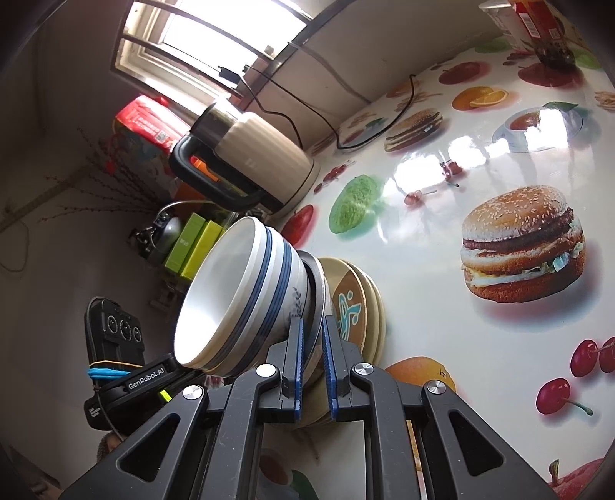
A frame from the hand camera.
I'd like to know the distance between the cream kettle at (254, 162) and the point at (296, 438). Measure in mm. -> 381 mm
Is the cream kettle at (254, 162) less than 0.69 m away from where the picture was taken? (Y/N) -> Y
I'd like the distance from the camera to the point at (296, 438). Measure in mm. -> 162 mm
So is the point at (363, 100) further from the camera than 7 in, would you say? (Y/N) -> Y
